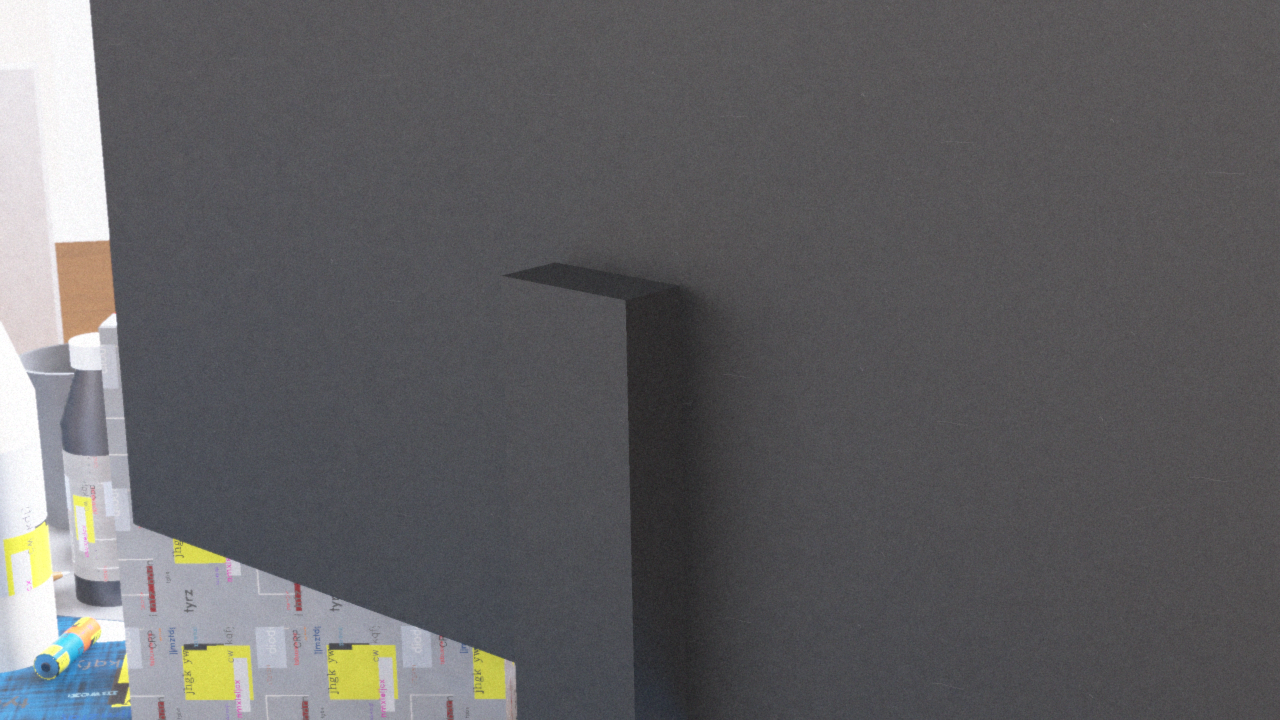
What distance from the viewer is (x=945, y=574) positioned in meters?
0.638

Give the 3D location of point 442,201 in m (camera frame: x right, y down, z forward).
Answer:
(-0.068, -0.055, 0.756)

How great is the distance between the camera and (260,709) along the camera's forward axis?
100.2 cm

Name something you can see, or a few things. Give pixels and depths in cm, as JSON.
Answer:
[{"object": "battery", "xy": [67, 648], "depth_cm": 111.1}]

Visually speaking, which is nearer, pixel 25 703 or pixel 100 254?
pixel 25 703

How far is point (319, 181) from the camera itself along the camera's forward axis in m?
0.800

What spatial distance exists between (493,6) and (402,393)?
0.152 metres

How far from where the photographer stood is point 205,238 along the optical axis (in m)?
0.855

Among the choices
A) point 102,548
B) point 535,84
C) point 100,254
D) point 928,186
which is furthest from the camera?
point 100,254

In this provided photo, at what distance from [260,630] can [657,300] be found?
0.387 meters

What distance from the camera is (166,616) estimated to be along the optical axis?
99.2cm

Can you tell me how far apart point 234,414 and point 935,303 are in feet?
1.143

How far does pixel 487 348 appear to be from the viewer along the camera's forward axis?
75.5cm

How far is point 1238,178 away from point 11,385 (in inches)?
28.13

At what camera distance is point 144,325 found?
0.897 meters

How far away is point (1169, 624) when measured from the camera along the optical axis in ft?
1.933

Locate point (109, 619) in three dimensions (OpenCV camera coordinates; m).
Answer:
(-0.286, 0.140, 1.179)
